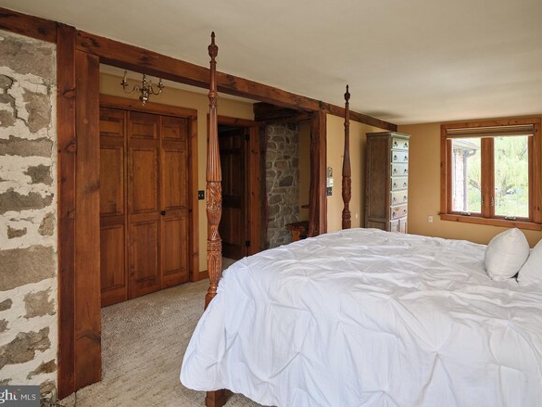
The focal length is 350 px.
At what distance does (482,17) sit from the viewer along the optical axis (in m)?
2.09

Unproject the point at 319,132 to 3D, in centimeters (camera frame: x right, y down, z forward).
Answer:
(62, -92, 446)

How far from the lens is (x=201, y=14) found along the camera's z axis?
2.03m

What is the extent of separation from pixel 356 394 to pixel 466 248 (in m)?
1.42

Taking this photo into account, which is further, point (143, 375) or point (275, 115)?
point (275, 115)

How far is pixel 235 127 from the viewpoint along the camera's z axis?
5.33 m

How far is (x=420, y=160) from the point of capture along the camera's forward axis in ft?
21.1

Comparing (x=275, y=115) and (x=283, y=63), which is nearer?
(x=283, y=63)

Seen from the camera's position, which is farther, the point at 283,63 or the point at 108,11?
the point at 283,63

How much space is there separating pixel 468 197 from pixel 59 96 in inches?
245

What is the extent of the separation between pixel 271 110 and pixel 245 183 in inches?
45.0

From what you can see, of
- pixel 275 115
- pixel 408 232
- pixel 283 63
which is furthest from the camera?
pixel 408 232

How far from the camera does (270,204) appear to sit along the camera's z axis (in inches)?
208

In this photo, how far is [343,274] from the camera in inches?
70.8

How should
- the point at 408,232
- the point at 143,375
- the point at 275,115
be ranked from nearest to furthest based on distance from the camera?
the point at 143,375 < the point at 275,115 < the point at 408,232

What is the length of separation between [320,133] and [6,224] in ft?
11.4

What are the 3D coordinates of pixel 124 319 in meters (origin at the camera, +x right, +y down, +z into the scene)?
(-1.38, 1.09, 3.25)

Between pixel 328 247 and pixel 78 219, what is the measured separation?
1640 millimetres

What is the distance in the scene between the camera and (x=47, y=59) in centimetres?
201

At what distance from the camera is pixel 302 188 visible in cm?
568

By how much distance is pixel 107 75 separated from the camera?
340 centimetres

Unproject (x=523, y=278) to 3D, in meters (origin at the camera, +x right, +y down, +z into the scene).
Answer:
(1.22, 0.36, 1.67)

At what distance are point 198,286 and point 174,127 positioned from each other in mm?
1928
